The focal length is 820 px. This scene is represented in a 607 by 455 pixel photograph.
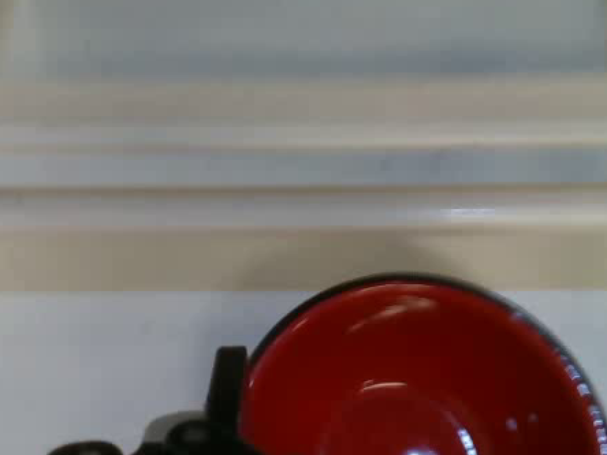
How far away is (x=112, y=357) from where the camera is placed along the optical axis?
40.0 cm

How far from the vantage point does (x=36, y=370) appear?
396mm

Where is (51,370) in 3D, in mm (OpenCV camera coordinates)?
(-121, 69, 397)

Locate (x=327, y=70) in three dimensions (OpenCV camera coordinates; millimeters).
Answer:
(13, -87, 455)

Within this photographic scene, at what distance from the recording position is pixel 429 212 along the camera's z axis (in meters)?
0.34

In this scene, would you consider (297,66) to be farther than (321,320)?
Yes

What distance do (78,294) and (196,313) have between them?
0.196 ft

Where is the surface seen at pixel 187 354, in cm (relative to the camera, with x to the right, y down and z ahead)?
(-5.6, 6.2, 40.1)

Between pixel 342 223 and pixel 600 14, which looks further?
pixel 600 14

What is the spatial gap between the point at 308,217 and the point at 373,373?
85 millimetres

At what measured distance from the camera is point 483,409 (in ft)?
1.21

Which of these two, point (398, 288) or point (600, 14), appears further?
point (600, 14)

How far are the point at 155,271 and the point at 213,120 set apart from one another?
0.13 m

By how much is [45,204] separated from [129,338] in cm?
9.3

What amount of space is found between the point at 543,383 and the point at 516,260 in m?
0.09

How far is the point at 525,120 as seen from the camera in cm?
31.4

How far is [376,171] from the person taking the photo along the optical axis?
43.7 centimetres

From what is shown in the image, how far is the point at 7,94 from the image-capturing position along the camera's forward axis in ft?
1.04

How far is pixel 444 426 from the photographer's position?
375 mm

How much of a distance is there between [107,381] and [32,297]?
5.9 cm

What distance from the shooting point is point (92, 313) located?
1.335 feet
